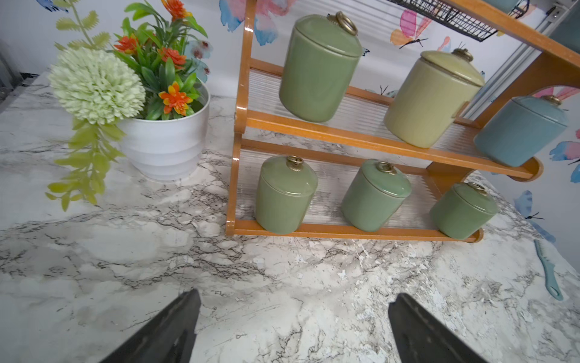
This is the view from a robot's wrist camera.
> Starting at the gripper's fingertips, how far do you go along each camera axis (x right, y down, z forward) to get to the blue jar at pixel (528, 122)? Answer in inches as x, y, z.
[12.9, -5.2, 7.4]
